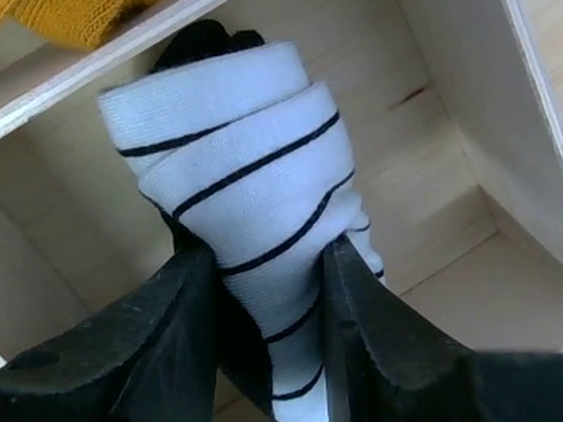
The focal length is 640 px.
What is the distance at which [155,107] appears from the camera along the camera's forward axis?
4.56 inches

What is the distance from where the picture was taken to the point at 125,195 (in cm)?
15.2

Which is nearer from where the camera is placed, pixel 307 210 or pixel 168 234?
pixel 307 210

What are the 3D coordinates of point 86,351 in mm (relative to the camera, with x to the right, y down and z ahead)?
(-24, 17, 81)

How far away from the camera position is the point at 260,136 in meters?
0.12

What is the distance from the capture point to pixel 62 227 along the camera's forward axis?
5.94 inches

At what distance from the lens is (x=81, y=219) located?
0.497 feet

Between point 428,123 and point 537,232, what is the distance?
0.04 m

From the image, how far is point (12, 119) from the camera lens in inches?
3.71

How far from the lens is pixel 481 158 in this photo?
16.3 centimetres

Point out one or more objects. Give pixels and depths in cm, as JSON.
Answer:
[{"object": "wooden tray", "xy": [475, 21], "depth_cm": 12.3}]

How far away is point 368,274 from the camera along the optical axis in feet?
0.37

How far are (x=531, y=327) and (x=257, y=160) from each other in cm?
8.5

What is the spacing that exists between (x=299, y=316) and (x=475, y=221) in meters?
0.08

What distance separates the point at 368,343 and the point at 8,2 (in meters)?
0.07

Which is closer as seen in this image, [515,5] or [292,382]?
[515,5]

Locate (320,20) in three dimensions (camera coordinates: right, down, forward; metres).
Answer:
(0.009, -0.045, 0.147)

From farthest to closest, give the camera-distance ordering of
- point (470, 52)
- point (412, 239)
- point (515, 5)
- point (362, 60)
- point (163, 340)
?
point (412, 239) → point (362, 60) → point (470, 52) → point (515, 5) → point (163, 340)
